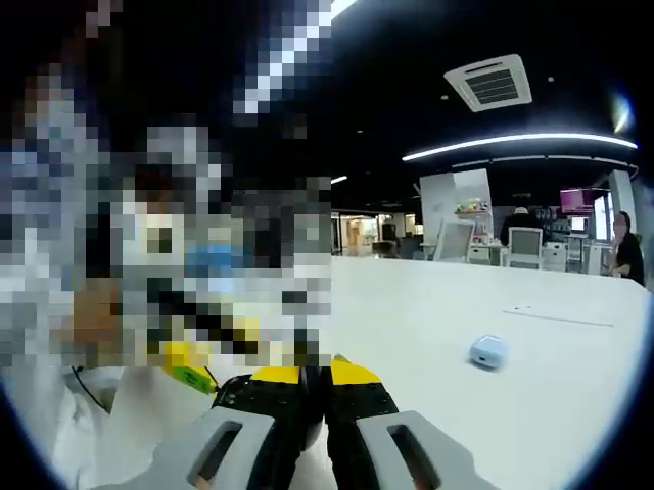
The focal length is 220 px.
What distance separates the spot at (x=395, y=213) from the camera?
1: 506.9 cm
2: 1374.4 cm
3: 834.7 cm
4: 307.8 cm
1
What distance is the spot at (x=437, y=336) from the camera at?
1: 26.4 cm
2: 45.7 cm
1
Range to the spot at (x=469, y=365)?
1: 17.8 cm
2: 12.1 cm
1
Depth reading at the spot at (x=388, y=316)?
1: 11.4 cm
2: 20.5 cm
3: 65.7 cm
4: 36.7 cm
4
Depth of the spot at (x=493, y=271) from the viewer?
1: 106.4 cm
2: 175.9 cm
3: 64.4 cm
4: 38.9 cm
3
